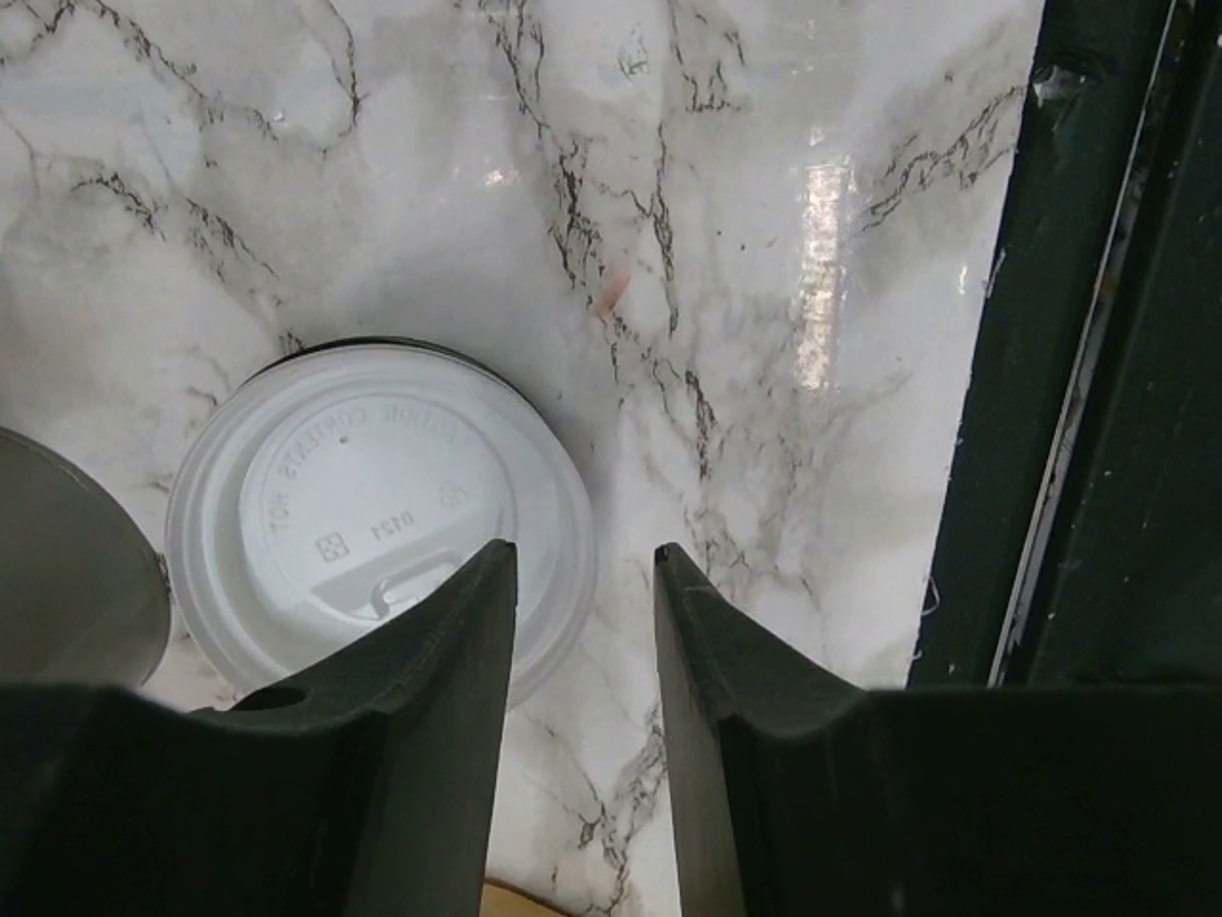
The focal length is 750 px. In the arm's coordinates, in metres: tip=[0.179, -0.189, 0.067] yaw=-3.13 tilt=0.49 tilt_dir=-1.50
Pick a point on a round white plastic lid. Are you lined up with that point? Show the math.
Round white plastic lid: at (363, 467)
Spot straight below the gripper: (599, 459)
Gap right in the picture ~ -0.054 m
Gap up in the picture ~ 0.009 m
Picture right, in the arm's axes = (cos(yaw), sin(yaw)) = (cos(-3.13), sin(-3.13)) = (-1.000, -0.012)
Picture up, in the arm's axes = (-sin(yaw), cos(yaw)) = (0.012, -1.000)
Move = gap right * picture right + gap up * picture up = -0.054 * (-1.000, -0.012) + 0.009 * (0.012, -1.000) = (0.054, -0.008) m
New position = tip + move = (0.179, -0.189) + (0.054, -0.008) = (0.233, -0.197) m
Length of the move = sqrt(0.054**2 + (-0.008)**2) = 0.055 m
Lined up (within 0.02 m)? 0.055 >= 0.02, so no
